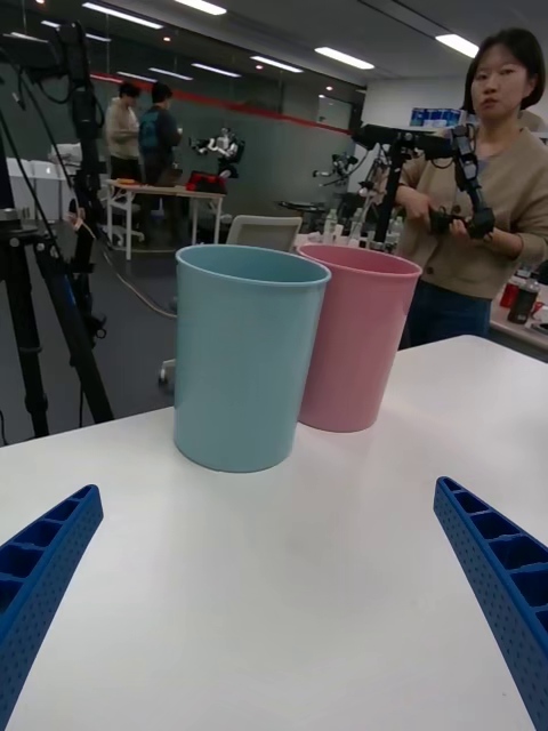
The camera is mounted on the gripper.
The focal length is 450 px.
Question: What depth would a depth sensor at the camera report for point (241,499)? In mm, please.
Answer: It's roughly 429 millimeters from the lens.

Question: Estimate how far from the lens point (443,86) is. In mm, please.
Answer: Close to 5150 millimeters.

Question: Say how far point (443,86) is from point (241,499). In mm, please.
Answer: It's about 6151 millimeters.

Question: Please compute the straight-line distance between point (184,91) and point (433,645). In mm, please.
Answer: roughly 5739 millimeters

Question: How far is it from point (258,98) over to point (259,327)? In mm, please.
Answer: It comes to 5787 millimeters.

